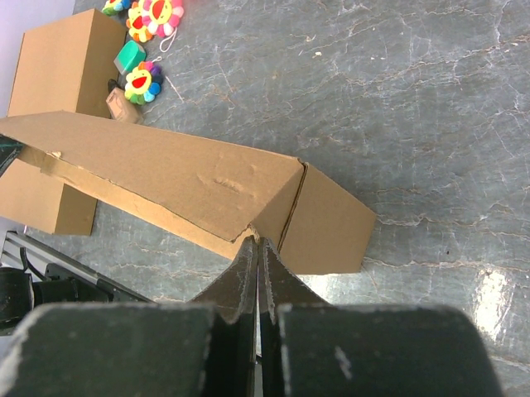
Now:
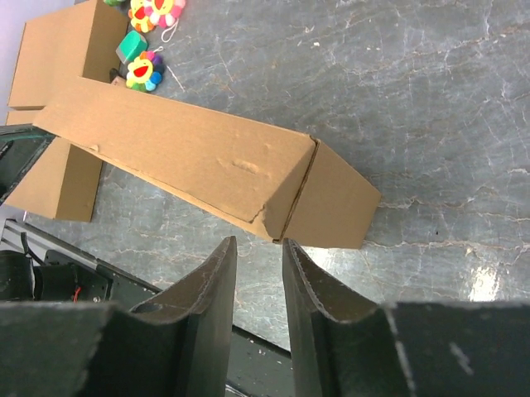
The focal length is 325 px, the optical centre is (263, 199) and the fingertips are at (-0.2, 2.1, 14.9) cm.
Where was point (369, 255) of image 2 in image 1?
[377, 274]
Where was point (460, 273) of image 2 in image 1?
[474, 295]
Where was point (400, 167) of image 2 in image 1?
[408, 183]
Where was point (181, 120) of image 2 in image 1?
[162, 142]
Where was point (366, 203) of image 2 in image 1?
[361, 225]
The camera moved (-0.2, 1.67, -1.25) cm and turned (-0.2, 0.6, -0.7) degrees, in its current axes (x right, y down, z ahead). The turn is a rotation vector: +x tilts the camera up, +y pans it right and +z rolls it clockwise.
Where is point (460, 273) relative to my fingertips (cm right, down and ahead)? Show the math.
Match in image 1: (474, 295)
Lens distortion: small
Corrected for the turn = (474, 295) rotated by (0.2, -0.6, 0.7) degrees = (468, 296)
Shift in y = 296 - 273 = 23 px
Pixels from centre = 296 - 199 = 97 px
Depth = (focal length · move down - pixels from centre · move ahead) / shift = (325 · 1.67 - 97 · (-1.25)) / 23 = (542.75 - (-121.25)) / 23 = 664 / 23 = 28.9 cm
Right of the camera ≈ 17.8 cm
Down from the camera ≈ 6.7 cm
From the fingertips = (right, down, depth) - fingertips = (17.8, 6.7, 28.9) - (-0.2, 2.1, 14.9) = (18.0, 4.6, 14.0) cm
Would the fingertips close on that exact spot? no
